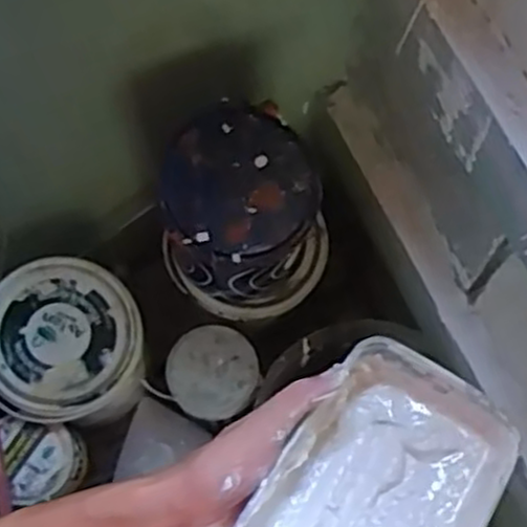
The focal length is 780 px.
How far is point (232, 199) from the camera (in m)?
0.744
